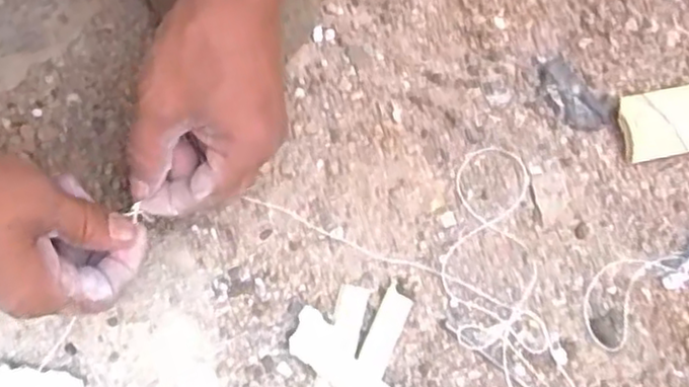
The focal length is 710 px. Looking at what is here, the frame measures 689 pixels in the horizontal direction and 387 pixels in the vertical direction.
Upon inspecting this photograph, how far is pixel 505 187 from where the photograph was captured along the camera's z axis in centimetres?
45.8

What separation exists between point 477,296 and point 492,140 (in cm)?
10.0

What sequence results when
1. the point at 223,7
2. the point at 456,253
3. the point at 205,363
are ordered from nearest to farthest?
the point at 223,7 < the point at 205,363 < the point at 456,253

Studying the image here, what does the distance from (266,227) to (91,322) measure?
4.58 inches

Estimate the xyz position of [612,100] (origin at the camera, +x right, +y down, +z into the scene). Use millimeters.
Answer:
(173, -62, 483)

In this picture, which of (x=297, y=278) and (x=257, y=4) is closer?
(x=257, y=4)

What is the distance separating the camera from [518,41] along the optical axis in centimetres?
49.5

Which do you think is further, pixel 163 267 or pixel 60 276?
pixel 163 267

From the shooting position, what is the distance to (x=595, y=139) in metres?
0.47

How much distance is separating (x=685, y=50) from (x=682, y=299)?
167 millimetres

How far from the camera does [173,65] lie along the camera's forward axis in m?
0.32

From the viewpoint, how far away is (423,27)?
48.6cm

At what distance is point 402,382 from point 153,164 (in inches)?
7.93

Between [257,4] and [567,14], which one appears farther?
[567,14]

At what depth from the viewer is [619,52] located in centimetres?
49.3

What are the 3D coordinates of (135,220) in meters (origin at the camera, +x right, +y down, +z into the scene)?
(-0.110, 0.014, 0.360)

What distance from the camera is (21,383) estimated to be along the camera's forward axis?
1.227ft

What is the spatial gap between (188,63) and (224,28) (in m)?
0.02

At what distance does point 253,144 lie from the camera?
1.082 feet

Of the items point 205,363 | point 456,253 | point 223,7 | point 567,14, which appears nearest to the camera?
point 223,7

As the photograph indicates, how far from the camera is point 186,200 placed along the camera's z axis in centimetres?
35.1

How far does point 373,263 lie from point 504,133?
0.399 feet

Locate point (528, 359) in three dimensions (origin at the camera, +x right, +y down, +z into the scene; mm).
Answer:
(107, 97, 442)
